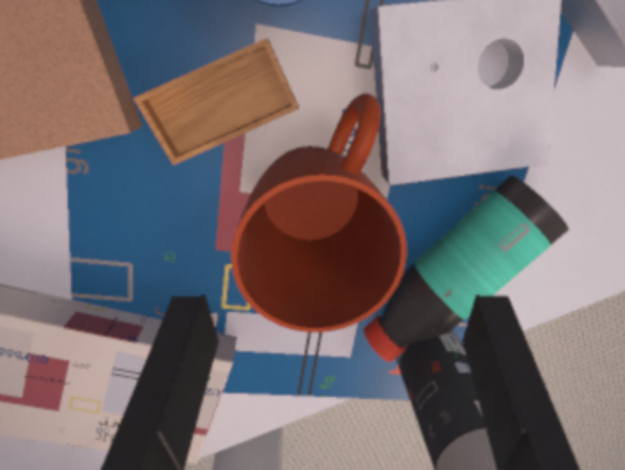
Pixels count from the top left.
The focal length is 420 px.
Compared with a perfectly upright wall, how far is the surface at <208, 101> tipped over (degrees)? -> Approximately 90 degrees.
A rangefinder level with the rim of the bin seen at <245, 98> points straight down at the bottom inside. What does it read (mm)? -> Approximately 11 mm.
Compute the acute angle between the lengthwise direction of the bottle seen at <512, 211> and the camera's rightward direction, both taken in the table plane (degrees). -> Approximately 46 degrees.
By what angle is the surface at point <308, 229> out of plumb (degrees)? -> Approximately 89 degrees.
